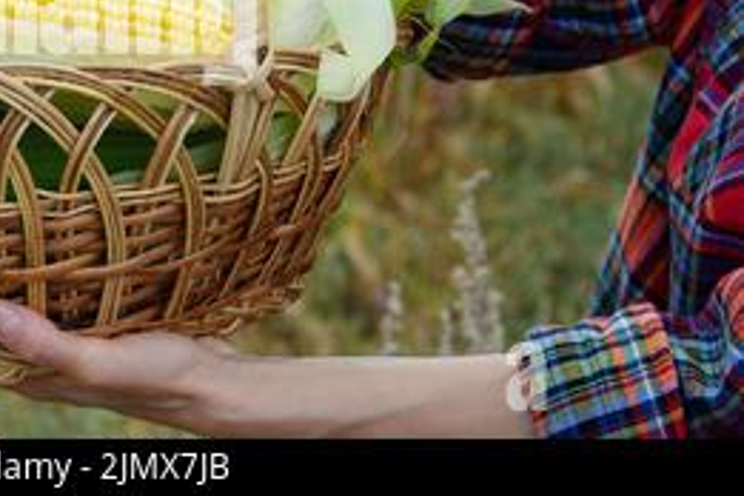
In reality, the shirt cuff @ <602, 377> is 0.2 feet wide.
Along the camera's viewing axis, the shirt cuff @ <602, 377> is 4.1 feet out.
The distance between the camera and the wicker basket @ <89, 218> comes out to 3.9 feet.
